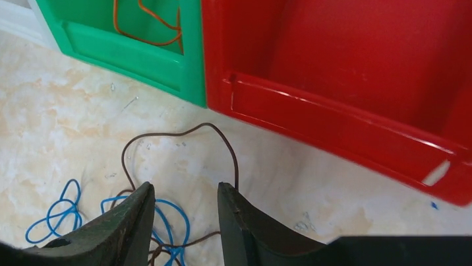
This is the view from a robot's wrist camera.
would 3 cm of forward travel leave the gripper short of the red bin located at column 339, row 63 yes
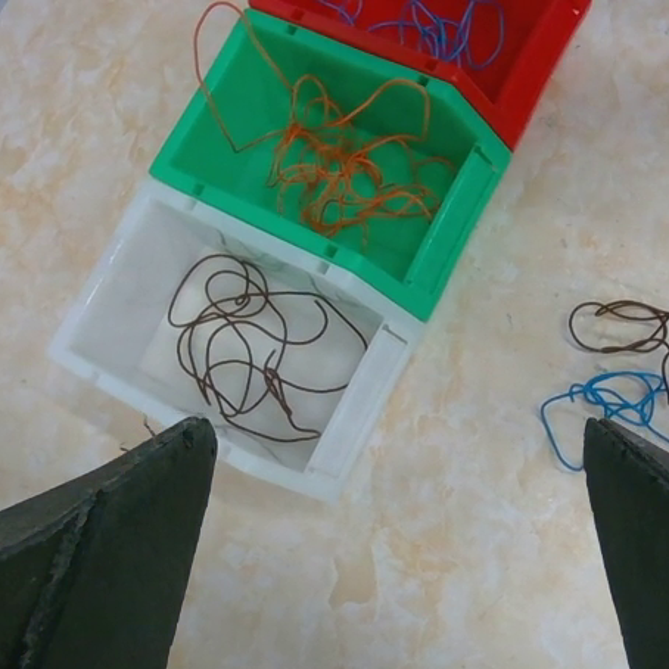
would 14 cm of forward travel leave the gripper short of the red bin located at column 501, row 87 yes
